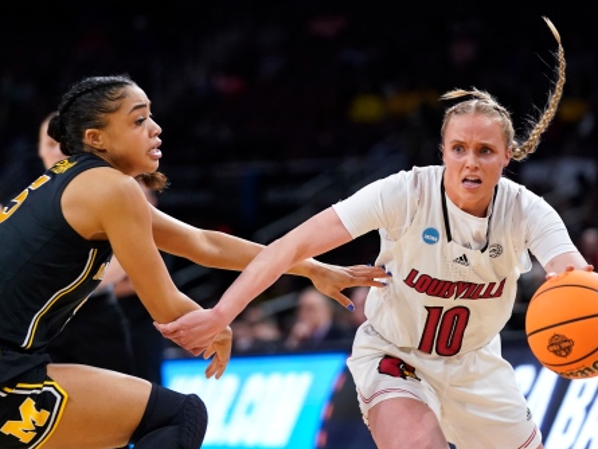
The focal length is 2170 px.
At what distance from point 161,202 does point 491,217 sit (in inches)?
909

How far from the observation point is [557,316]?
8.22 meters

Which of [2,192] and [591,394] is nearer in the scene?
[591,394]

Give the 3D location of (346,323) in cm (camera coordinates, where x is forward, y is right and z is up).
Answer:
(2104, 46, -96)

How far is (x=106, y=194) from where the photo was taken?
725cm

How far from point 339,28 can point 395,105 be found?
602 centimetres

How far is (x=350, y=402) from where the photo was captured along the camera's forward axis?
15.7 meters

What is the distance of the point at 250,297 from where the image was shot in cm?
821

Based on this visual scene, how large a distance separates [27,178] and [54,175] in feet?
78.8

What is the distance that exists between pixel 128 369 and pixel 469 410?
3.02m

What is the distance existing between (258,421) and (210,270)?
1310 cm

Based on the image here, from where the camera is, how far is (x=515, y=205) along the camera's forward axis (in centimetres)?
925

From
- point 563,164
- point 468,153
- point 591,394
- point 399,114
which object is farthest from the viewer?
point 399,114

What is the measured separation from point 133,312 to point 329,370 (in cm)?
307

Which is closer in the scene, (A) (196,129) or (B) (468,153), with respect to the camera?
(B) (468,153)

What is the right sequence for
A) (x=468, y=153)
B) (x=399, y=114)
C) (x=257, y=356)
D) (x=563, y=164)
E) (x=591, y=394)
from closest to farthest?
(x=468, y=153) → (x=591, y=394) → (x=257, y=356) → (x=563, y=164) → (x=399, y=114)

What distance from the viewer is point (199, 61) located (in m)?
43.2

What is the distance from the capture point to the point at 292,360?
17.0 meters

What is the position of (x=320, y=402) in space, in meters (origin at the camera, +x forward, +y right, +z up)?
(16.11, 0.16, -1.32)

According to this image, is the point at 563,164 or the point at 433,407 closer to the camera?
the point at 433,407

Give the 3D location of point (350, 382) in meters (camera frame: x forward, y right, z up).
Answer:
(15.91, 0.37, -1.16)

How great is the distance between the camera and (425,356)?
9357 millimetres

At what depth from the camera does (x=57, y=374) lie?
7.44 metres
